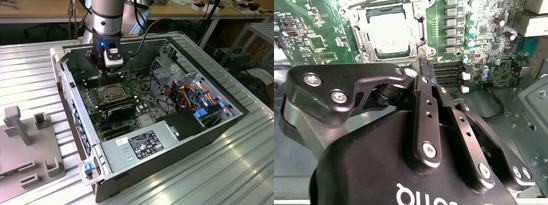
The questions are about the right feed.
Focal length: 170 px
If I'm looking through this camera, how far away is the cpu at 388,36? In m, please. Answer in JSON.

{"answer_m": 0.192}

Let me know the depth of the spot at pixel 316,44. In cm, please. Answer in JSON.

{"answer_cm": 20.8}

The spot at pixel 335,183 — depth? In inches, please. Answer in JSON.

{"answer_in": 2.0}

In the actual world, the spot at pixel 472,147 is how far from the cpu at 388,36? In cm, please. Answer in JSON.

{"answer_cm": 15.5}

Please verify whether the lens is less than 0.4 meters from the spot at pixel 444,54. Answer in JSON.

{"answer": true}

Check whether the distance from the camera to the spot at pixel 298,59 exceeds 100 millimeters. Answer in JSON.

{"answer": true}

